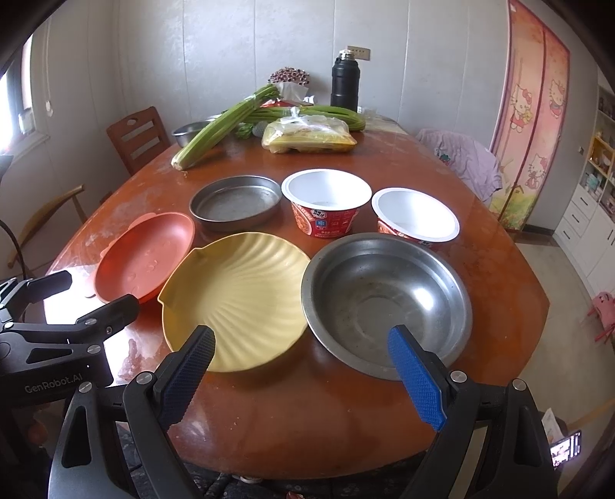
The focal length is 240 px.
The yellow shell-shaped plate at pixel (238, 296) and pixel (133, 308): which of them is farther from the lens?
The yellow shell-shaped plate at pixel (238, 296) is more distant.

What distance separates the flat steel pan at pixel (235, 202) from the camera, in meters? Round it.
Estimated at 0.35m.

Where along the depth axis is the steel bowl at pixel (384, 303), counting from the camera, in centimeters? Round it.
Maybe 22cm.

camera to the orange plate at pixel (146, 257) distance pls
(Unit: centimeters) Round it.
Roughly 26cm from the viewpoint.

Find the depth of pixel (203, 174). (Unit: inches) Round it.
Maybe 17in.

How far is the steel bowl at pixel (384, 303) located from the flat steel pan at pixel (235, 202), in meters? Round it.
Close to 0.26m.

